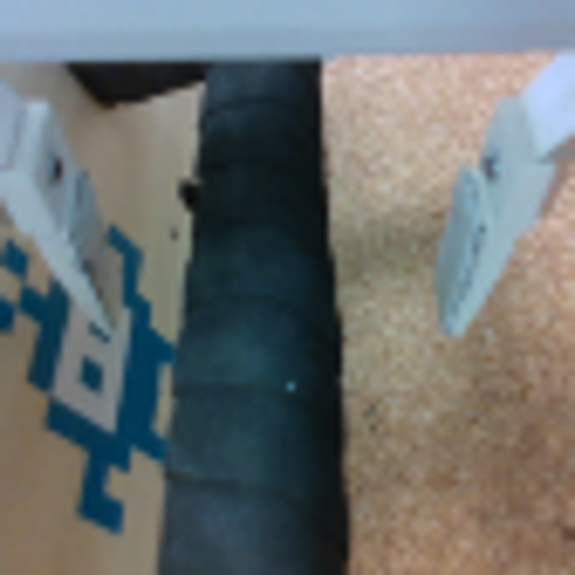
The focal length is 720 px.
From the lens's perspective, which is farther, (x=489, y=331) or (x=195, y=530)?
(x=489, y=331)

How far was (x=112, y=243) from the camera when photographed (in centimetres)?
22.1

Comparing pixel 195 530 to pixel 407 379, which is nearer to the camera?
pixel 195 530

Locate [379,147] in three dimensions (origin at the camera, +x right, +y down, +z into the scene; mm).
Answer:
(43, -71, 362)

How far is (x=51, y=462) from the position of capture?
17.3cm

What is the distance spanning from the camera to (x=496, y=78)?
0.35 meters

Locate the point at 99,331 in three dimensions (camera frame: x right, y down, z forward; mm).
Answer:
(-55, 12, 203)

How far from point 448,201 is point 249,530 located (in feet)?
0.81

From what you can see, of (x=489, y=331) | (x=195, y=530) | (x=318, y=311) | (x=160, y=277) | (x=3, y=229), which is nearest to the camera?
(x=195, y=530)

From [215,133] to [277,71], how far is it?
0.073 feet

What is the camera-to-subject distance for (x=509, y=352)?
273 mm

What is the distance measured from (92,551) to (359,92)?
286mm

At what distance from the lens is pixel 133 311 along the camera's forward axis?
0.22m

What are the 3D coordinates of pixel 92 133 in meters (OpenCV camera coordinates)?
(-0.064, -0.049, 0.229)

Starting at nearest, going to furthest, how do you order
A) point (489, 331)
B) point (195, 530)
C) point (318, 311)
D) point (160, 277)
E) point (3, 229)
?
point (195, 530), point (318, 311), point (3, 229), point (160, 277), point (489, 331)

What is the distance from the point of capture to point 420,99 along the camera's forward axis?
36.8 centimetres

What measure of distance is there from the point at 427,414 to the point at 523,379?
0.122 ft

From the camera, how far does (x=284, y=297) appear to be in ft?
0.42

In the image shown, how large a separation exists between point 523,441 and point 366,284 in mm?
99

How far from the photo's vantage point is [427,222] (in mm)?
324

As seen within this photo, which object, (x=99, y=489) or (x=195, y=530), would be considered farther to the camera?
(x=99, y=489)

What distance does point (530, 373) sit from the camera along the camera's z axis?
0.27 meters

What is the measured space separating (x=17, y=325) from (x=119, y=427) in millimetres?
42
